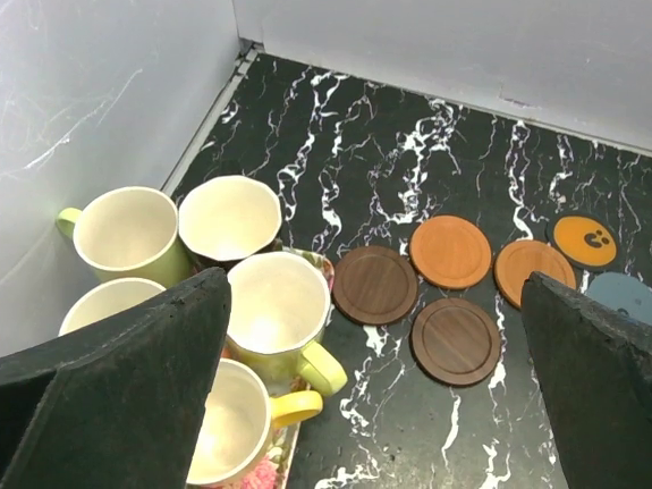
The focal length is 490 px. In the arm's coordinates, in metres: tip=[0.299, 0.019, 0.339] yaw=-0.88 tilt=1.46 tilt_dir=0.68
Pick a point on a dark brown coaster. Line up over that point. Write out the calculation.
Dark brown coaster: pixel (375, 279)
Where the gripper would land: (329, 451)
Error right in the image: about 0.037 m
Error up in the image: about 0.163 m
Image right, in the arm's axes = (cos(yaw), sin(yaw)) = (cos(-0.88), sin(-0.88)) = (0.637, -0.771)
Image up, in the arm's axes = (-sin(yaw), cos(yaw)) = (0.771, 0.637)
Move = error right * image right + error up * image up = 0.037 * (0.637, -0.771) + 0.163 * (0.771, 0.637) = (0.149, 0.075) m
New position = tip + move = (0.299, 0.019) + (0.149, 0.075) = (0.448, 0.094) m
Length of the move = sqrt(0.149^2 + 0.075^2) = 0.167 m
Lined up already (within 0.02 m)? 0.167 >= 0.02, so no
